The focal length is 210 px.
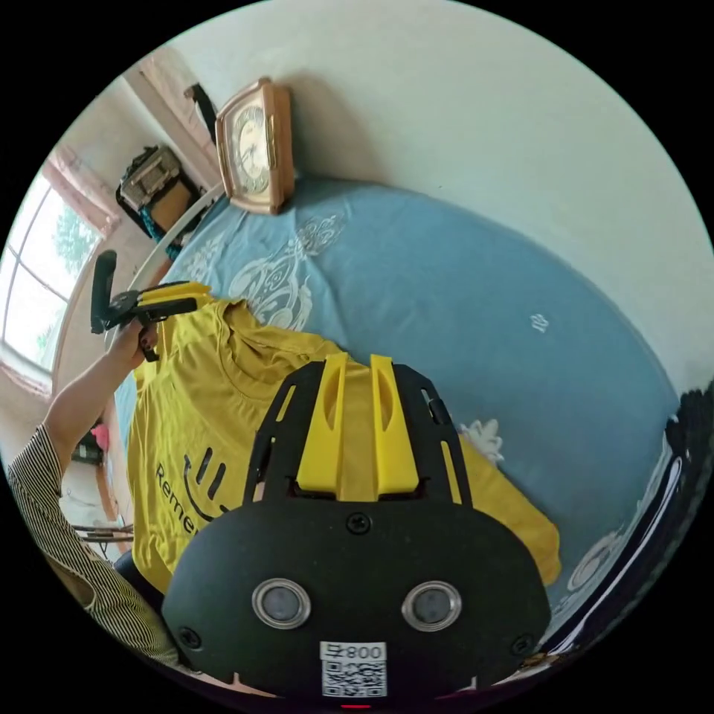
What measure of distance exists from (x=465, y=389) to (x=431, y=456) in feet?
0.52

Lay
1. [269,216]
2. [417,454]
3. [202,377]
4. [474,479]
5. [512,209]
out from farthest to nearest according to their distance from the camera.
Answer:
[269,216] → [202,377] → [512,209] → [474,479] → [417,454]

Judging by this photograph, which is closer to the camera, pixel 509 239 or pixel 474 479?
pixel 474 479

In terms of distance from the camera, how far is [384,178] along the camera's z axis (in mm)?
329

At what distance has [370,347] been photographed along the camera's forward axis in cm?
24.2

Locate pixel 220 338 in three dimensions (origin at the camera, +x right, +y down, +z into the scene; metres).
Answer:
(-0.238, -0.043, 0.309)

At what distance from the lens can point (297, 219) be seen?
1.205 ft

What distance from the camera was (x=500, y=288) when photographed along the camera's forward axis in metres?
0.22

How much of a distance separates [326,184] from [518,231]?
1.433 ft

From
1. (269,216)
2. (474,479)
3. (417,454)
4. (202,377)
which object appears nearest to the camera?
(417,454)

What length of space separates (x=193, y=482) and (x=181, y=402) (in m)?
0.14

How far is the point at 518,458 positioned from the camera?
16.4cm

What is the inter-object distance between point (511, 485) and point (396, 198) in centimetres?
46.5

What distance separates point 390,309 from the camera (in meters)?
0.25

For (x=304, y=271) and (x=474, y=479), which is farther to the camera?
(x=304, y=271)

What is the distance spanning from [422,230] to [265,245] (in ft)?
1.04

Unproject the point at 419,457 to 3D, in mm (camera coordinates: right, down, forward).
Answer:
(21, 33, 67)

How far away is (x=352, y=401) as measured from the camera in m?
0.22

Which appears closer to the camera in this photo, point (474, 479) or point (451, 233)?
point (474, 479)

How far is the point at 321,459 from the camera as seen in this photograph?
65 mm

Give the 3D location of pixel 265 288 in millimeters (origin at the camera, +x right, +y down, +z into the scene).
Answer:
(-165, -130, 329)

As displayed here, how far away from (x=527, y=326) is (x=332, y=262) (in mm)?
286

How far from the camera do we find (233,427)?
25.6 cm
